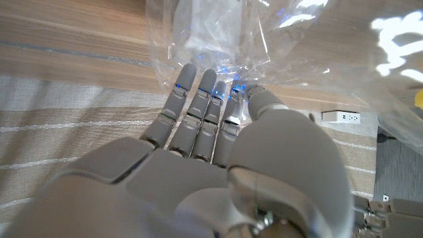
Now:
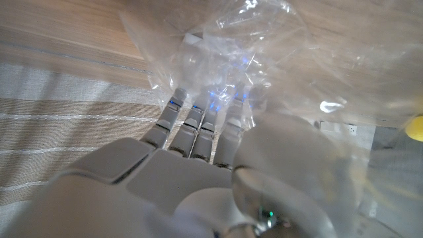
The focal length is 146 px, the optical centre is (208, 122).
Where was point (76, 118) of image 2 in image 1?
[68, 127]
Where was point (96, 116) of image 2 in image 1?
[89, 122]
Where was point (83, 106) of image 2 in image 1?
[75, 113]
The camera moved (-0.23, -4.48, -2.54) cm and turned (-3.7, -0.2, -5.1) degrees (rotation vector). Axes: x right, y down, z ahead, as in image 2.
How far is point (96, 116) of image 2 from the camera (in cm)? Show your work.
In image 1: (89, 122)
Lens distortion: small
Corrected for the turn = (89, 122) rotated by (3.7, 0.2, 5.1) degrees = (90, 102)
Parallax in y = 102 - 116 = -14 px
Pixels from centre = 102 - 122 = -20 px
Depth = (focal length * move down - pixels from centre * move ahead) / parallax = (146 * (-4.48) - (-20) * (-2.54)) / (-14) = (-654.08 - 50.8) / (-14) = -704.88 / (-14) = 50.3 cm
